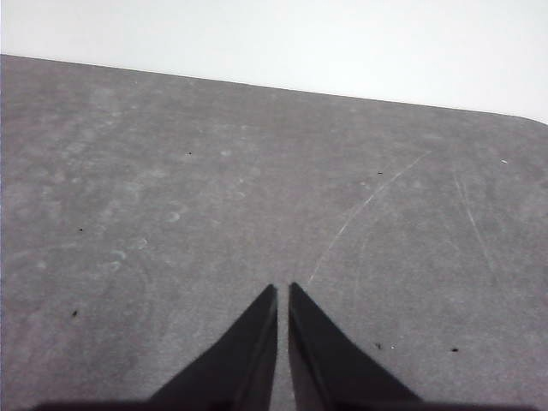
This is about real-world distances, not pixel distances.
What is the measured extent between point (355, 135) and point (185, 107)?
0.249 m

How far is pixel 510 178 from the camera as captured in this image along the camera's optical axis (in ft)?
1.610

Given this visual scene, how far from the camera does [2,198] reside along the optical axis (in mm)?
334

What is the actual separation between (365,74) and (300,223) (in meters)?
0.398

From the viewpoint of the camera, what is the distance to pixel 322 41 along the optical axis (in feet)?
2.059

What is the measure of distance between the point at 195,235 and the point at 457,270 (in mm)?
225

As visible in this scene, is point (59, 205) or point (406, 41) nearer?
point (59, 205)

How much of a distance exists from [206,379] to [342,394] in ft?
0.081

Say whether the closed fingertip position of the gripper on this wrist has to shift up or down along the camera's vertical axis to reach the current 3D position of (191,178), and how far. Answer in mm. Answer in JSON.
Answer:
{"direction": "up", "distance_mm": 56}

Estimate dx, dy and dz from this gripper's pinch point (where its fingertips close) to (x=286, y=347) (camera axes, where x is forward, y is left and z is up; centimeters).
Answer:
(12.4, -0.3, -6.2)

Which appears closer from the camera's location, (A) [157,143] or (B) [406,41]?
(A) [157,143]

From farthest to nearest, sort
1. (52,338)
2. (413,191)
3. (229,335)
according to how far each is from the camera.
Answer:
1. (413,191)
2. (52,338)
3. (229,335)

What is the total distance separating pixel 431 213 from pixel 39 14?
0.659 meters

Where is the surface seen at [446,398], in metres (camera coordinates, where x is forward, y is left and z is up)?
(0.230, -0.098, -0.116)

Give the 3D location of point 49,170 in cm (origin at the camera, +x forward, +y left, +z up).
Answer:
(37.8, 22.6, 3.3)

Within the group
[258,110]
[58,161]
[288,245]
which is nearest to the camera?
[288,245]

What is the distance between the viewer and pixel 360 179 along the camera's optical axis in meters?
0.443

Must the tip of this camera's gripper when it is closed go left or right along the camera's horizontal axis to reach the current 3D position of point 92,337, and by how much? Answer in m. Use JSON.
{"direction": "left", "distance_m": 0.114}

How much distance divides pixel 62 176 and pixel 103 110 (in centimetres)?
17.3

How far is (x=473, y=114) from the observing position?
69.2 centimetres

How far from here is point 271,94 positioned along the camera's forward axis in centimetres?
65.8

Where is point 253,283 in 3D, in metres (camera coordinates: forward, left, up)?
(0.289, 0.020, -0.060)

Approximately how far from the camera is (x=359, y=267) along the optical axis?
317 millimetres

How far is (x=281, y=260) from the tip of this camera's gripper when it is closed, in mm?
191

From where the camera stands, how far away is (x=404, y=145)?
1.789 feet

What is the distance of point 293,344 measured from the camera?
0.106 metres
